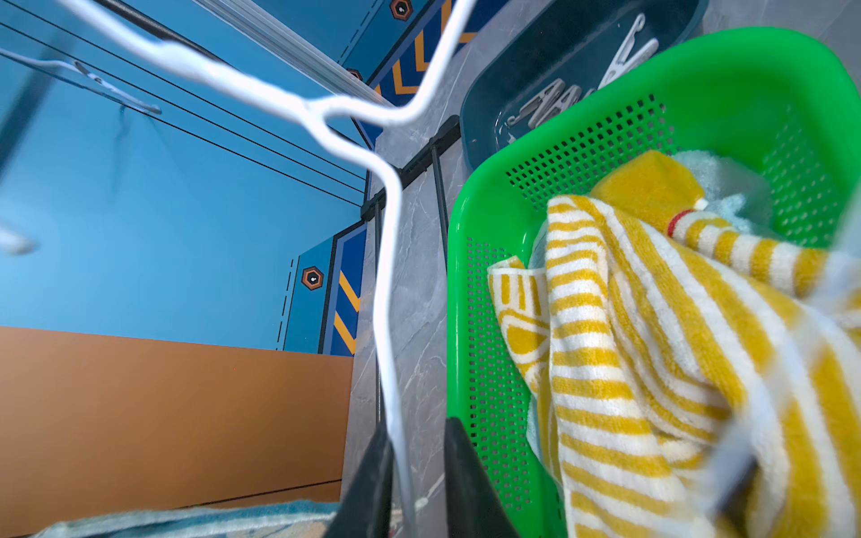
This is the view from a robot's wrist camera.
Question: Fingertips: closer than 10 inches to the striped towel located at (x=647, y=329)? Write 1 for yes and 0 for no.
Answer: 1

